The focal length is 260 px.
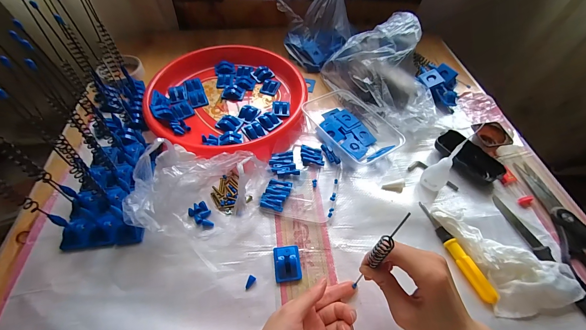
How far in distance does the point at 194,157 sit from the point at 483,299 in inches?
17.36

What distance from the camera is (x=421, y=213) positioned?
39.9 cm

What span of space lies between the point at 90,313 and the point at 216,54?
0.51 m

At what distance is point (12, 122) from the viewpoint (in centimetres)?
81.0

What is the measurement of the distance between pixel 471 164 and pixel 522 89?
0.89m

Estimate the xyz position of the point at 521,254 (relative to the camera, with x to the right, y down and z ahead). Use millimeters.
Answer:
(285, 111, 331)

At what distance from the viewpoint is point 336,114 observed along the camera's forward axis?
511 mm

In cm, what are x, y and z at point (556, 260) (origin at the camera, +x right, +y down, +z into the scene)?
(36.0, 13.0, 36.1)

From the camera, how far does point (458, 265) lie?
353mm

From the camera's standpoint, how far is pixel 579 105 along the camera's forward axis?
37.98 inches

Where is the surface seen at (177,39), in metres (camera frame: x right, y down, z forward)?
(-0.303, -0.328, 0.692)

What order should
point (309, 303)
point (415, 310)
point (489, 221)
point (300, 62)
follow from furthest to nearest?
1. point (300, 62)
2. point (489, 221)
3. point (309, 303)
4. point (415, 310)

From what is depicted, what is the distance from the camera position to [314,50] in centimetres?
59.5

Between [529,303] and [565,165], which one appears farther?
[565,165]

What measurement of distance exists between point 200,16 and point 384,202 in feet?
2.19

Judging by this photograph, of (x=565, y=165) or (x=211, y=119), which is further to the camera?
(x=565, y=165)

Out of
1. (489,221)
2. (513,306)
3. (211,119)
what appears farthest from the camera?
(211,119)

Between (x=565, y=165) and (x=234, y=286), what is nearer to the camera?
(x=234, y=286)

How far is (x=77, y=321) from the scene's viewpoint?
30.4 cm

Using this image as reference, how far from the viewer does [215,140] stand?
18.40 inches

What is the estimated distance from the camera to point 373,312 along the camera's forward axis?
0.32 metres

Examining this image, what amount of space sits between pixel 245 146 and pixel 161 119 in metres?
0.17

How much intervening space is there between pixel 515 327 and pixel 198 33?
85.1cm
